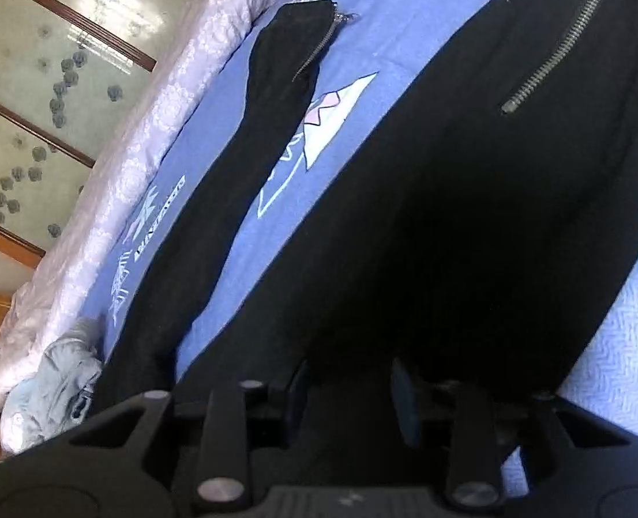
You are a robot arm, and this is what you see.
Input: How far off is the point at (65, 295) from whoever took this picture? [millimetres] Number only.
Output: 1069
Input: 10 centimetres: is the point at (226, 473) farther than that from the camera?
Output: no
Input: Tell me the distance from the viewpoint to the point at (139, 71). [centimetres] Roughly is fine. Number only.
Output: 198
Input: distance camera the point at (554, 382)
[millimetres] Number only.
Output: 115
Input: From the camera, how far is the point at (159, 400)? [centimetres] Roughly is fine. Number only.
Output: 9
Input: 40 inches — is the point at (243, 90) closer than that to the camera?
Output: yes
